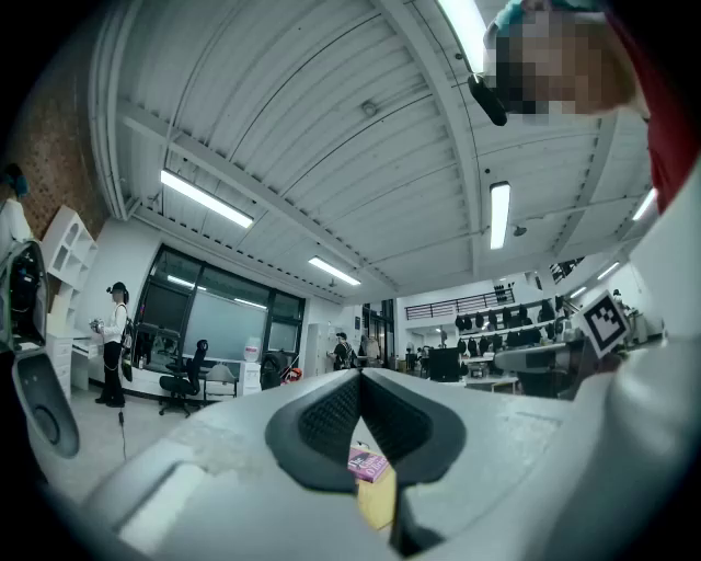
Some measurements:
the spot at pixel [464, 369] vs the spot at pixel [493, 268] nearer:
spot at pixel [464, 369]
the spot at pixel [315, 172] distance from the spot at pixel [346, 236] (centimeters):
109
measured depth of the spot at pixel [346, 236] (centimeters):
245
measured distance the spot at pixel [493, 268] to the spot at pixel [354, 327] (centimeters):
416
the spot at pixel [490, 317] z distance from camera (centimeters):
229
camera depth of the spot at pixel [218, 245] (centimeters):
255
